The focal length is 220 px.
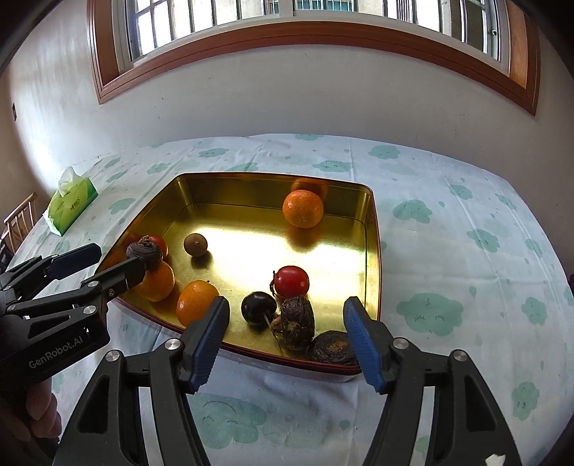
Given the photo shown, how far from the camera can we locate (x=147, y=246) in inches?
6.34

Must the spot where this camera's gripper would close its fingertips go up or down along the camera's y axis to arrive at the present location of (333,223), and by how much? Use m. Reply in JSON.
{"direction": "up", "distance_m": 0.059}

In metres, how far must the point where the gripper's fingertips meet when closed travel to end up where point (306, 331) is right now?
0.022

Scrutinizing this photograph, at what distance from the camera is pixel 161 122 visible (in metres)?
0.581

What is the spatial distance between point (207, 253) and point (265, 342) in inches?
4.50

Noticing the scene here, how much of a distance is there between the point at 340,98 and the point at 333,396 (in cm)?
57.7

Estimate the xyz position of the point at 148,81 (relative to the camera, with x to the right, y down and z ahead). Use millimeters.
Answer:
(-451, -529, 470)

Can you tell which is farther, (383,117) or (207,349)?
(383,117)

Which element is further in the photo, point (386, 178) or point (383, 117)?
point (383, 117)

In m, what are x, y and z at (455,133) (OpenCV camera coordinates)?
(0.457, -0.298, 0.410)

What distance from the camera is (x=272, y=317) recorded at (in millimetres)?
161

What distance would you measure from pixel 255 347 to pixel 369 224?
14.8cm

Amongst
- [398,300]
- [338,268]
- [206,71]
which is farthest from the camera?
[206,71]

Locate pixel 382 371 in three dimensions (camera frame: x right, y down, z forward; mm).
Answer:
(33, 45, 62)

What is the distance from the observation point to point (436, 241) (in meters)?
0.216

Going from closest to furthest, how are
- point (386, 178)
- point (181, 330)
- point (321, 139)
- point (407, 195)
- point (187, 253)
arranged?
1. point (181, 330)
2. point (187, 253)
3. point (407, 195)
4. point (386, 178)
5. point (321, 139)

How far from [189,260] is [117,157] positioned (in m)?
0.602

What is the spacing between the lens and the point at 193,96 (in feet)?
1.668

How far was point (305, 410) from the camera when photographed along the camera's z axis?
120mm

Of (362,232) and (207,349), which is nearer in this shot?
(207,349)

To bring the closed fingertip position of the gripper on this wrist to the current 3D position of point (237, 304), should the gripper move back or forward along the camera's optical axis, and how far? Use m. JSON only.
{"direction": "forward", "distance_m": 0.053}

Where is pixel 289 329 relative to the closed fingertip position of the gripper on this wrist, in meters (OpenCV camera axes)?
(0.001, 0.019, 0.005)

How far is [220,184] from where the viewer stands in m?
0.253

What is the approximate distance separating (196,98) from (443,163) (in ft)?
2.193

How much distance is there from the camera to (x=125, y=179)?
0.385 m

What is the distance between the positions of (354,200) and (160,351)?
0.215m

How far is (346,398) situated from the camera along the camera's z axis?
0.403 feet
